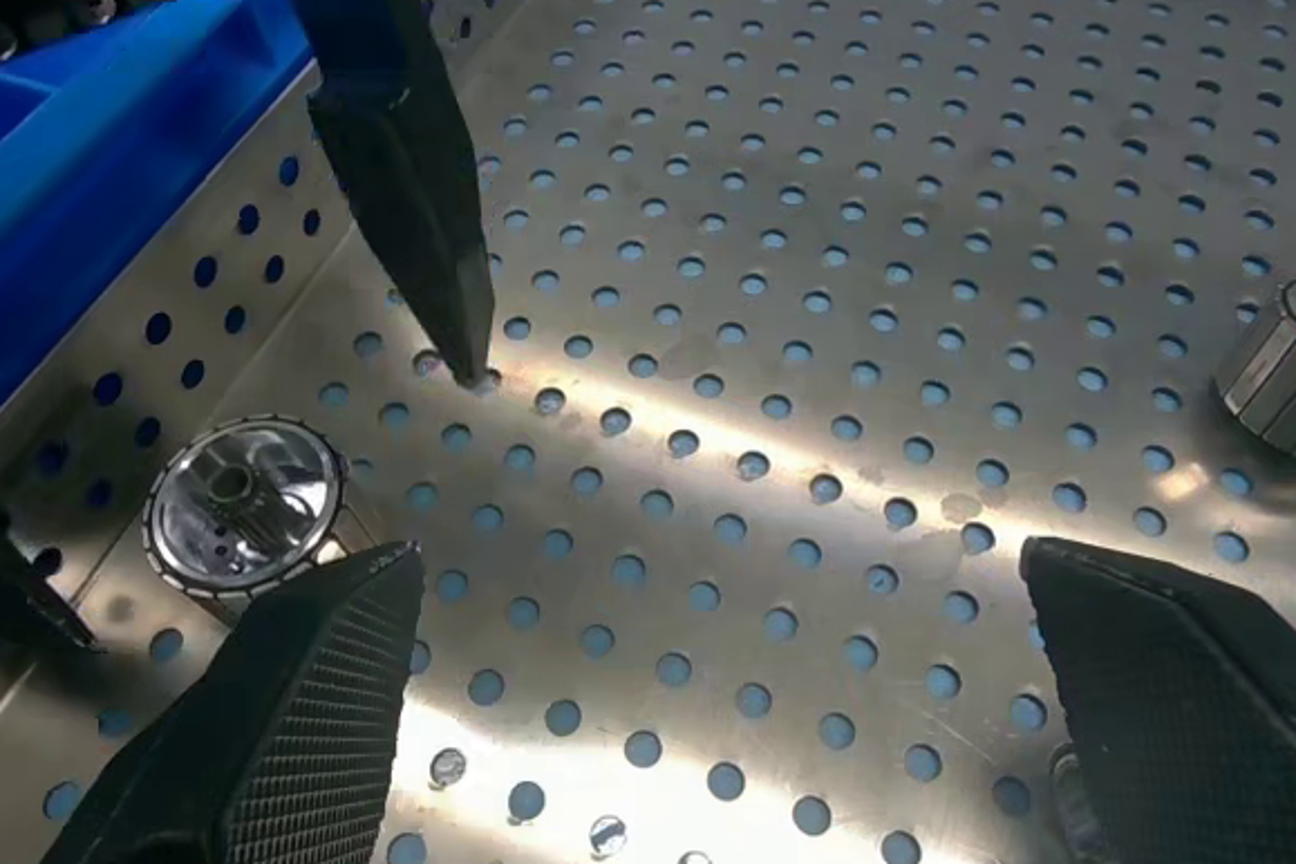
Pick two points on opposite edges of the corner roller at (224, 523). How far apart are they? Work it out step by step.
Real span: about 3.9 cm
Edges: (151, 563), (346, 459)
Apparent span = sqrt((346 - 151)^2 + (563 - 459)^2) = 221 px
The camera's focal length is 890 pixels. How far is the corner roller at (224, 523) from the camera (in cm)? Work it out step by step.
Depth = focal length * real span / apparent span = 890 * 3.9 / 221 = 15.7 cm
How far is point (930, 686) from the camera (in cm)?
17.0
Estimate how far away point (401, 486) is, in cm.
19.5
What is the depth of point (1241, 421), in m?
0.191
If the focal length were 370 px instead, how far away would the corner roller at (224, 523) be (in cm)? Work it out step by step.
Depth = focal length * real span / apparent span = 370 * 3.9 / 221 = 6.5 cm
